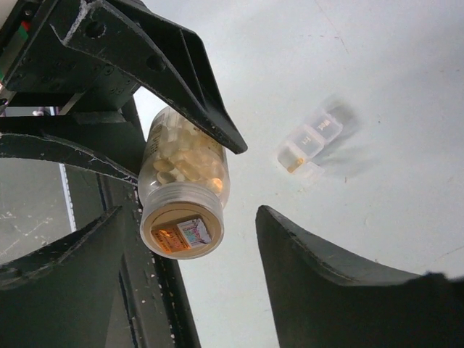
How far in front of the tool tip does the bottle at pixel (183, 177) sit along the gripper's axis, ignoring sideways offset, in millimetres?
14
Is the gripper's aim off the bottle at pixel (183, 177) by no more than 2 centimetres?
Yes
